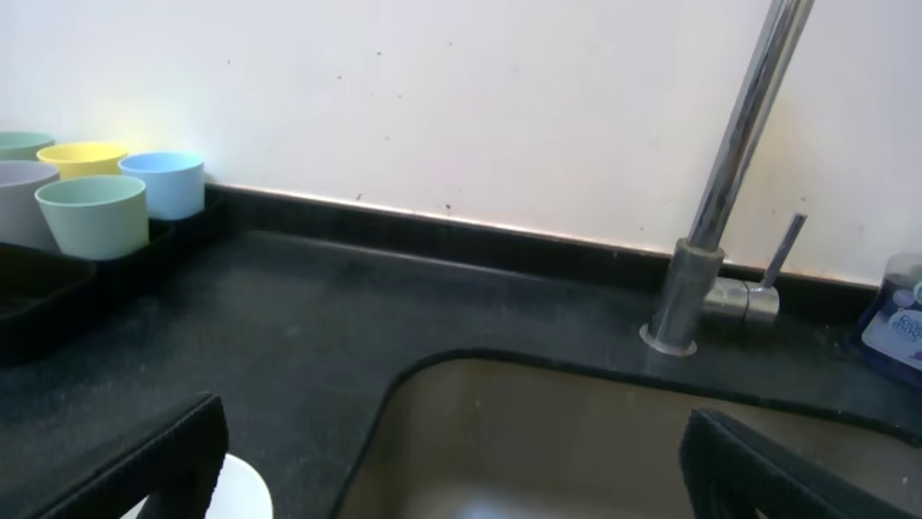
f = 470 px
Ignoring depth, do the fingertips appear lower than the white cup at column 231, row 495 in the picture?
No.
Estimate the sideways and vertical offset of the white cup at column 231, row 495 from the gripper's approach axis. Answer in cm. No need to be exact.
Go 12 centimetres to the left and 15 centimetres down.
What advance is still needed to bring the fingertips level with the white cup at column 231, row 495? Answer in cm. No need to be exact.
Approx. 8 centimetres.
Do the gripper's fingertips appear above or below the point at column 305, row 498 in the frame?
In the frame, the gripper's fingertips are above the point at column 305, row 498.
